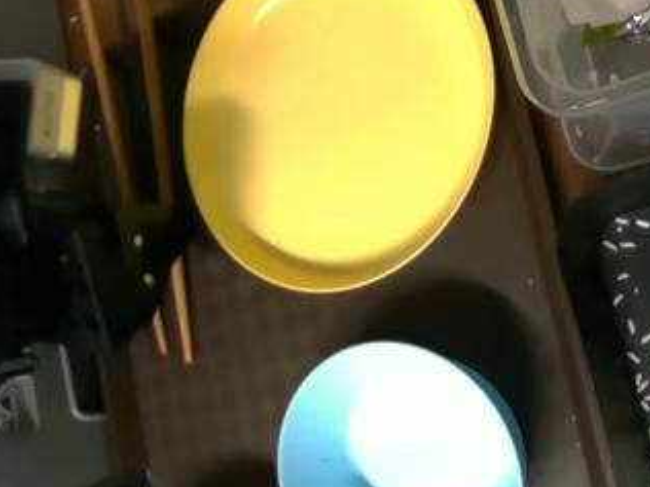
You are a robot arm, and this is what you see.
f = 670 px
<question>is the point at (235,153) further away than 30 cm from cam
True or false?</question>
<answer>True</answer>
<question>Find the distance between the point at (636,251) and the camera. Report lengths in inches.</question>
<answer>10.9</answer>
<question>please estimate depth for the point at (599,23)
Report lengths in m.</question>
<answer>0.260</answer>
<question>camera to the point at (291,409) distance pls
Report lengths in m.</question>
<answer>0.317</answer>
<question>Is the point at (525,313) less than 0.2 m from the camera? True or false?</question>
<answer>False</answer>
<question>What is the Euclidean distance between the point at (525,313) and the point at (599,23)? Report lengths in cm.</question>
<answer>12.9</answer>
